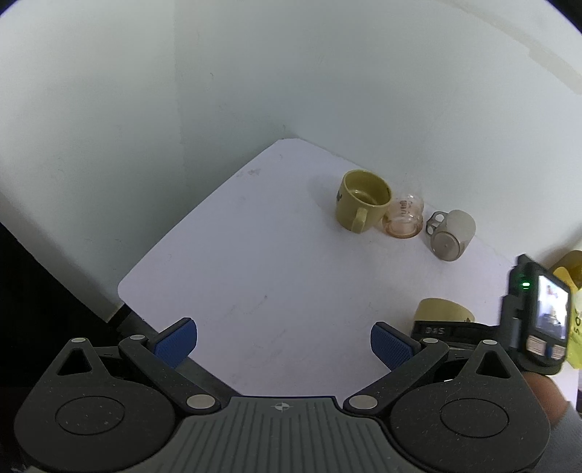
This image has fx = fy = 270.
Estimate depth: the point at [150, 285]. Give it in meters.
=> 0.39
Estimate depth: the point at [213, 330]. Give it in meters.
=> 0.37
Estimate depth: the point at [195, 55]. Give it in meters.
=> 0.57
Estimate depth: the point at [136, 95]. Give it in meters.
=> 0.55
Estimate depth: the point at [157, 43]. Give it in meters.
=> 0.48
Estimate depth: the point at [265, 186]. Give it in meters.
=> 0.54
